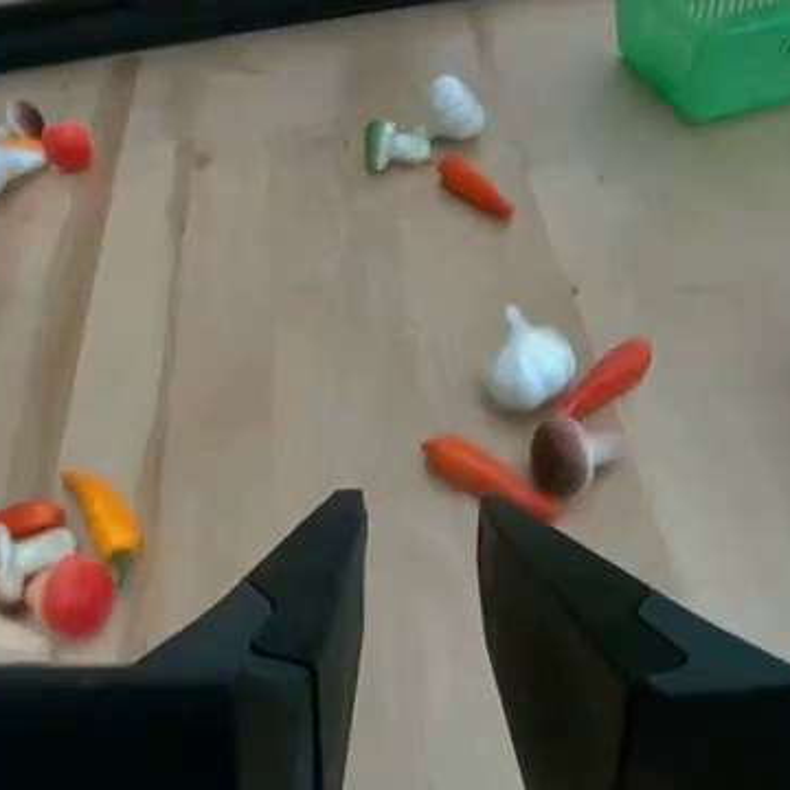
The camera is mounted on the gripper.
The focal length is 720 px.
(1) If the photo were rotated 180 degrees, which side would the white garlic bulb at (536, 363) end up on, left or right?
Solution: Left
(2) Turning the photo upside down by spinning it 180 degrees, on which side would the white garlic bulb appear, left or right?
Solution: Left
